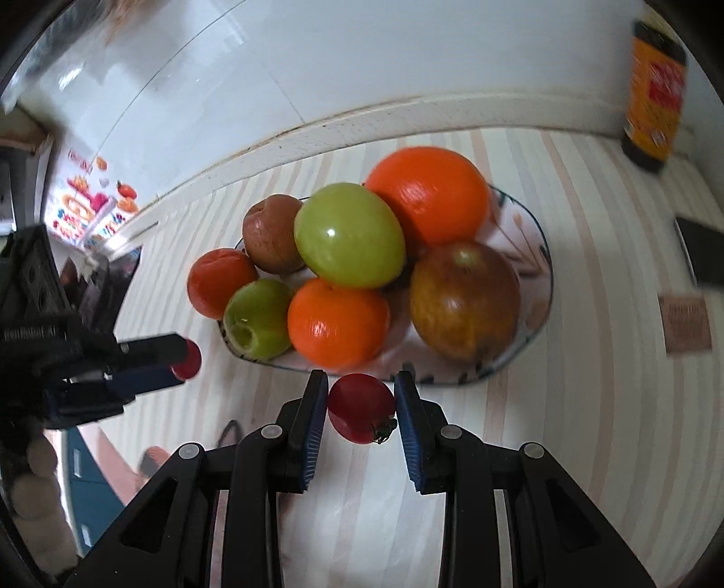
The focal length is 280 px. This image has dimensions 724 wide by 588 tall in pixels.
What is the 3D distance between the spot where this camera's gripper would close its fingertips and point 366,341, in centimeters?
3.1

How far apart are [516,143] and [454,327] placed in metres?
0.238

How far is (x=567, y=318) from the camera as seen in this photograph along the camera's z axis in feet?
0.502

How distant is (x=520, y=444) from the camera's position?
13.7 cm

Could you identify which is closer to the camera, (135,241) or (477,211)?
(477,211)

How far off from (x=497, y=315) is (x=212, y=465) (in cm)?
12.7

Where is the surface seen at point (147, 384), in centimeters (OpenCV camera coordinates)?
(-13.8, 5.0, 13.7)

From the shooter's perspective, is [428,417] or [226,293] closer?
[428,417]

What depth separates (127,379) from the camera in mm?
128

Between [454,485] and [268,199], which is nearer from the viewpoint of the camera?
[454,485]

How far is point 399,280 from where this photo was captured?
0.204 meters

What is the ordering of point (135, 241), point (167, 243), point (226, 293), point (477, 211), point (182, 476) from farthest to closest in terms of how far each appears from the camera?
point (135, 241)
point (167, 243)
point (226, 293)
point (477, 211)
point (182, 476)

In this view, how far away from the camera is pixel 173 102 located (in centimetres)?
23.5

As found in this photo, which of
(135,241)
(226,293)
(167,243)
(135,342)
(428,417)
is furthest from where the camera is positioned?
(135,241)

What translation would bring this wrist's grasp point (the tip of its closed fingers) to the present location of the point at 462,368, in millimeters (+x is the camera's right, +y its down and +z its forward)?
(57, -2, 19)

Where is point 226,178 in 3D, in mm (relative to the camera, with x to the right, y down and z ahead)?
(-213, -207, 377)

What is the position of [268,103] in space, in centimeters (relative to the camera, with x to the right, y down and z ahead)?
(-11.2, -24.9, 26.1)

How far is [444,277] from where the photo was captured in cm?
12.9

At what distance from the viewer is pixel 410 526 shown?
5.51 inches

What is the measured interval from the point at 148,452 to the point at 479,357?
0.397 m

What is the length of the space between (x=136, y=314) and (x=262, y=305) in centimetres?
38.4

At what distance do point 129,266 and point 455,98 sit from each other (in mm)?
700

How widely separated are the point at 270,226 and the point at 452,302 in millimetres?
145

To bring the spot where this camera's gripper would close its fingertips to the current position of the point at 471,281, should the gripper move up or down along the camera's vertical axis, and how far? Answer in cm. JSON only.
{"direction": "up", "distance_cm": 4.9}

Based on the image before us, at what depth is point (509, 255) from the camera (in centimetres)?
17.3

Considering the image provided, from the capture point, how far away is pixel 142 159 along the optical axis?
0.328 metres

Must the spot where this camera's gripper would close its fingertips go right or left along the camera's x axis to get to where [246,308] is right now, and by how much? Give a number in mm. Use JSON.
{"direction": "left", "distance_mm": 75}
